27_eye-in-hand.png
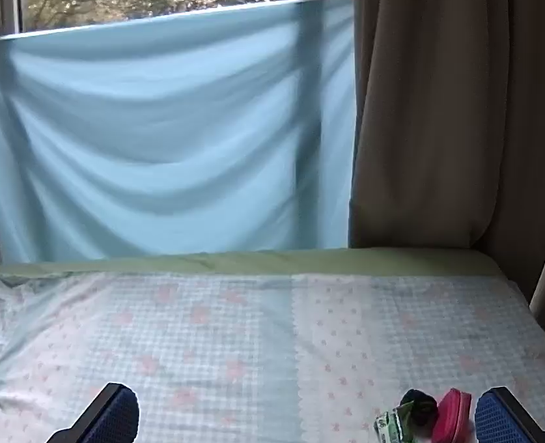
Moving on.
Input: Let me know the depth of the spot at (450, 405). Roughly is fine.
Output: Roughly 511 mm from the viewpoint.
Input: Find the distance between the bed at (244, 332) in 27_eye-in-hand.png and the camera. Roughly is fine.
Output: It's roughly 770 mm from the lens.
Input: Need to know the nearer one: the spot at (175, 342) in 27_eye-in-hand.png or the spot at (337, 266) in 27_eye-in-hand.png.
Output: Looks like the spot at (175, 342) in 27_eye-in-hand.png.
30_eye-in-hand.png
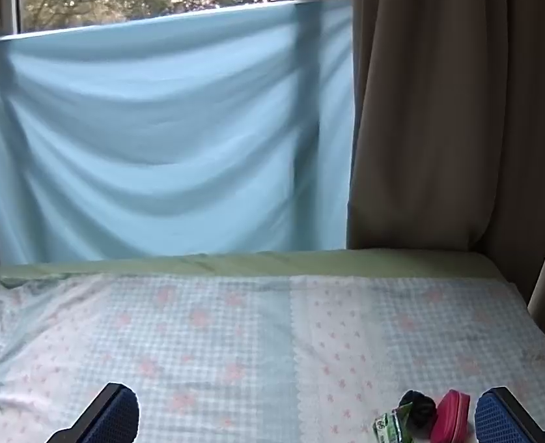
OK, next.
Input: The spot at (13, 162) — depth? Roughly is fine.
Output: Around 1130 mm.
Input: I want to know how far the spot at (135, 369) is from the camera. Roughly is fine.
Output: That's 693 mm.
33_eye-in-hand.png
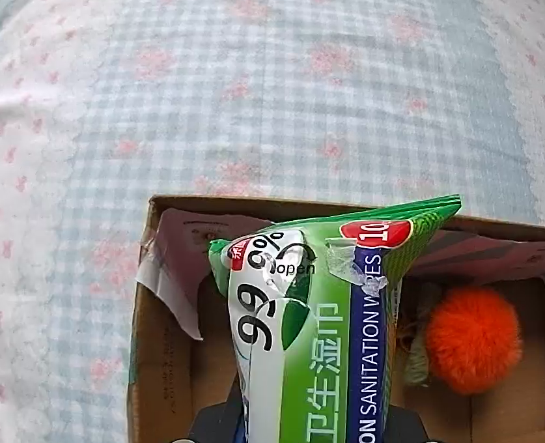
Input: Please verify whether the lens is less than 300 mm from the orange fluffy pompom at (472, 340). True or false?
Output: true
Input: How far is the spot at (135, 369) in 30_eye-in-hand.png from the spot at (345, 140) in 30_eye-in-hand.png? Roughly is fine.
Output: Looks like 805 mm.
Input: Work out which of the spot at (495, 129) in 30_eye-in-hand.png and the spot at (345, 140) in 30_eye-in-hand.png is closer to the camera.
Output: The spot at (495, 129) in 30_eye-in-hand.png is nearer.
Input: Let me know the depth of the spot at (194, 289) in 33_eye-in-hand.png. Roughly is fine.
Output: That's 263 mm.
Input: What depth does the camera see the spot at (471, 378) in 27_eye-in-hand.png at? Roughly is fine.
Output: Depth: 616 mm.
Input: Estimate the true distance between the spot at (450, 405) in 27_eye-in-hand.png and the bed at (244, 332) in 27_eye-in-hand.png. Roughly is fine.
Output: Best guess: 417 mm.
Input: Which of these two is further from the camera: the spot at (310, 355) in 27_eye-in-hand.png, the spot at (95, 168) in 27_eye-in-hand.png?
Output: The spot at (95, 168) in 27_eye-in-hand.png is further away.
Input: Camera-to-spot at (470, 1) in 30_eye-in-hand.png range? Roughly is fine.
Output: It's roughly 673 mm from the lens.
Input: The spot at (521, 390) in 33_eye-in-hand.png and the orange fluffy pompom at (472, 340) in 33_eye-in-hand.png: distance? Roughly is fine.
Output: Looks like 106 mm.
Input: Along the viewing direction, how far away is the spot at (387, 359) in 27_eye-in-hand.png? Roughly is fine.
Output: Looks like 683 mm.
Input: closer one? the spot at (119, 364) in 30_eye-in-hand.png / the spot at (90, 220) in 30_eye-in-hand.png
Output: Should be the spot at (119, 364) in 30_eye-in-hand.png.
